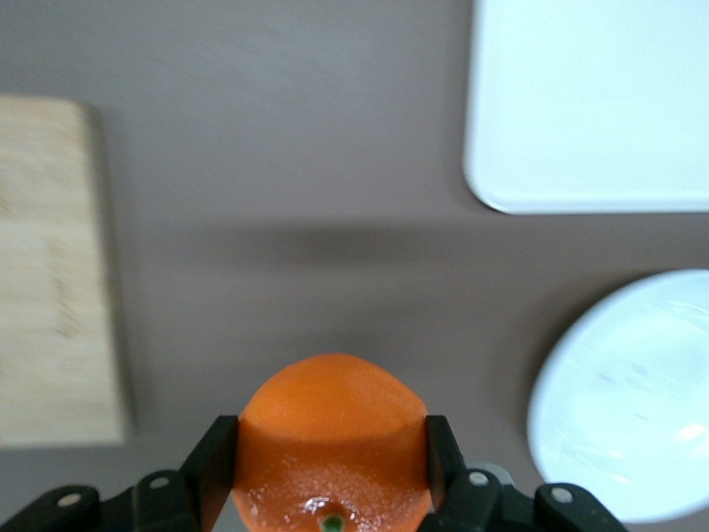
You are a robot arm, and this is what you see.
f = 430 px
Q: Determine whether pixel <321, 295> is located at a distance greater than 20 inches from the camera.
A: no
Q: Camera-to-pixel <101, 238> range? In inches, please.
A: 11.1 inches
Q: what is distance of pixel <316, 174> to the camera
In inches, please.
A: 11.7 inches
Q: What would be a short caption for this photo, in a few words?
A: Robot gripper above a grey surface
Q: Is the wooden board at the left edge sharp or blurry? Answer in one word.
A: Blurry
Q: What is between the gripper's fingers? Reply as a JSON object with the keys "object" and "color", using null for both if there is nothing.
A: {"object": "round fruit", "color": "orange"}
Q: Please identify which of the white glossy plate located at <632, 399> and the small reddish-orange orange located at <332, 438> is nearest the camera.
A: the small reddish-orange orange
